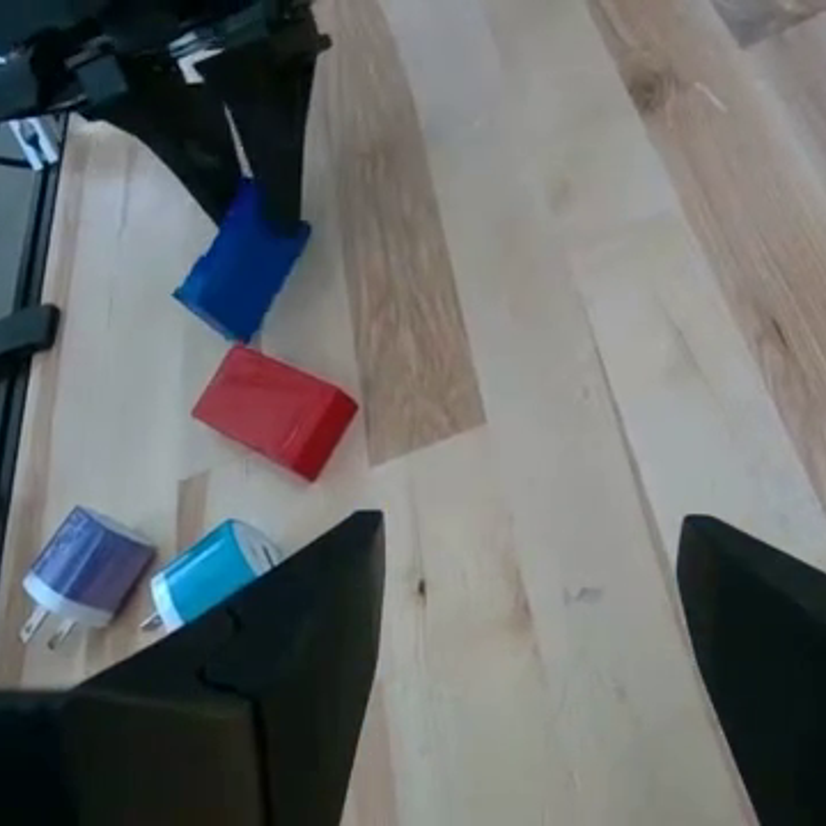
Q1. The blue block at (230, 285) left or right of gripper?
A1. left

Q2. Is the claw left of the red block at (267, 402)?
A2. No.

